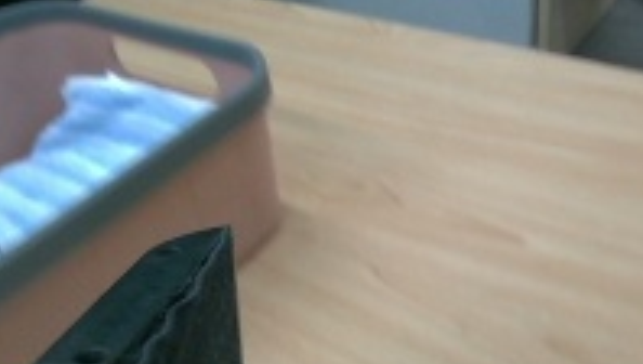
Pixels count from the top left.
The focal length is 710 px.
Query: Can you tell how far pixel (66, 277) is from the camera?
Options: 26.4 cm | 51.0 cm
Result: 26.4 cm
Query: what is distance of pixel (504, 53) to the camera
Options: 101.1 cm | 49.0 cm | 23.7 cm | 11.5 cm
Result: 49.0 cm
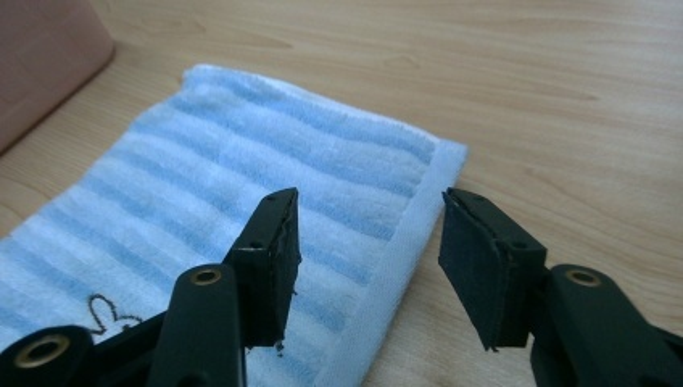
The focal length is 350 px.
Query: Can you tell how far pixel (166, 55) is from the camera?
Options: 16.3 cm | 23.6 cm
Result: 23.6 cm
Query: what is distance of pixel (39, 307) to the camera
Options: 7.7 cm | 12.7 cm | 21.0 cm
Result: 12.7 cm
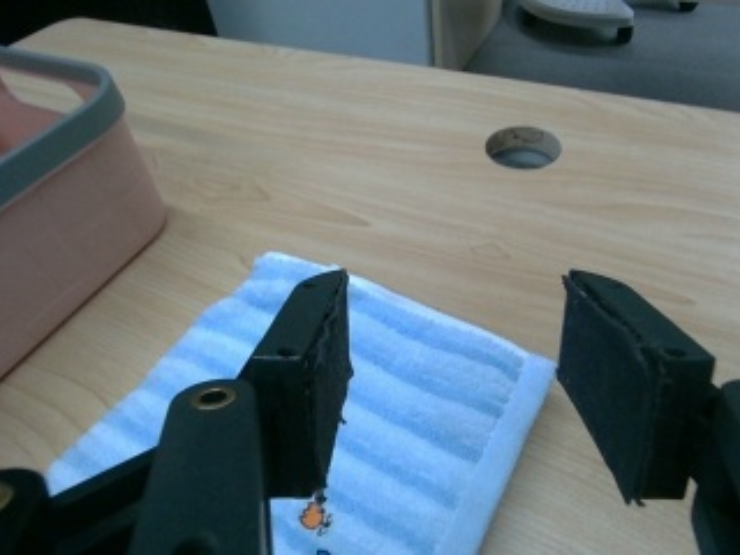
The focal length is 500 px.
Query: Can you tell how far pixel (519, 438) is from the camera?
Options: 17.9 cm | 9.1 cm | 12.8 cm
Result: 17.9 cm
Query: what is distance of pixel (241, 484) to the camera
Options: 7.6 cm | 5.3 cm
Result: 5.3 cm
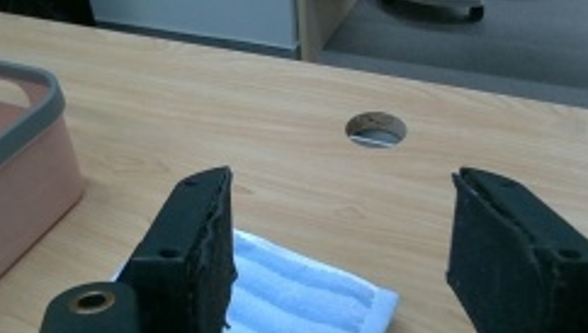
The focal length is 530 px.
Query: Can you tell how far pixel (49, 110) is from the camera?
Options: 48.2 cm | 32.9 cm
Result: 32.9 cm
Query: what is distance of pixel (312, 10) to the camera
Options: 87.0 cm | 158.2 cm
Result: 158.2 cm
